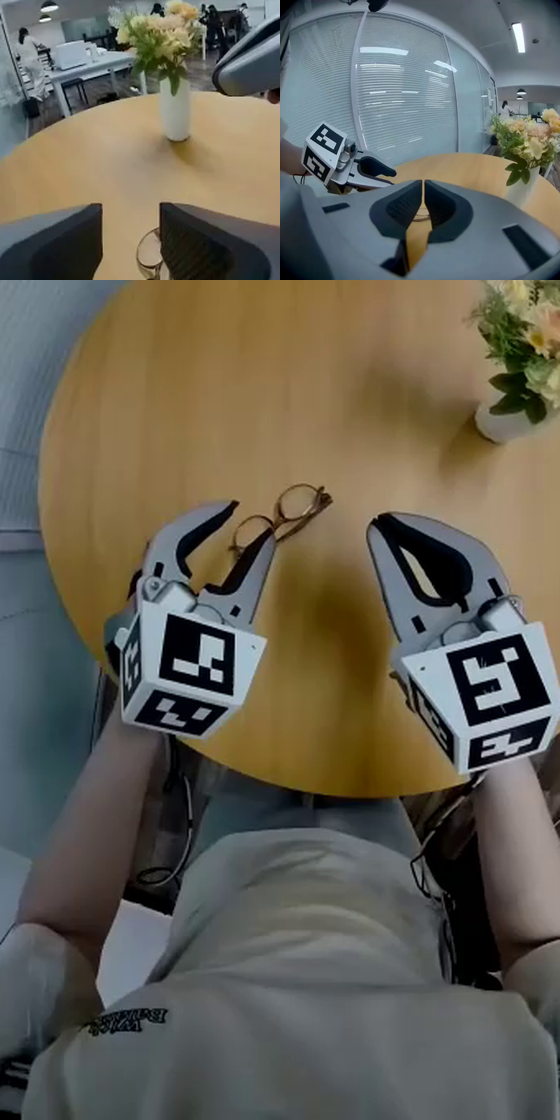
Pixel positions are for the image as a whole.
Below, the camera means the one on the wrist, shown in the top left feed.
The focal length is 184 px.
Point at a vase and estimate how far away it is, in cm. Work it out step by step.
Position in the image: (175, 110)
Endpoints: (159, 109), (191, 109)
Apparent size = 191 - 159 = 32 px
Real size ≈ 7.7 cm
Depth = focal length × real size / apparent size = 184 × 7.7 / 32 = 44.3 cm
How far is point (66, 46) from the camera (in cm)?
178.9
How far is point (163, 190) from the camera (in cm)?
33.2
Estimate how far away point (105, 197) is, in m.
0.337
